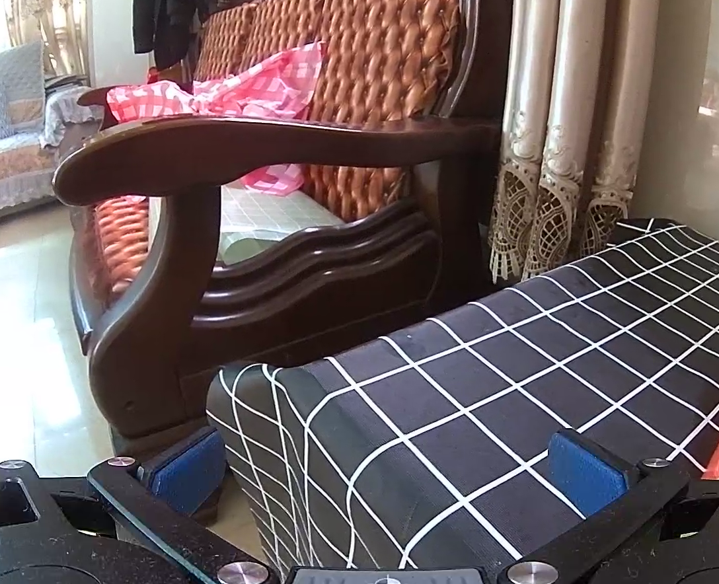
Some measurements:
> Tell me the distance from the viewpoint to the spot at (110, 47). No need to be exact. Tell me briefly.
About 89 inches.
> What's the straight distance from the spot at (82, 258) over to the spot at (638, 44)? No need to be exact. Tell me briefly.
33 inches or so.
> What's the spatial distance between the spot at (28, 390) and the spot at (70, 101)? No need to be exact. Tell me briefly.
59 inches or so.
> Tell me the distance from the camera to the spot at (156, 296). No need to be exact. Tell me briefly.
20 inches from the camera.
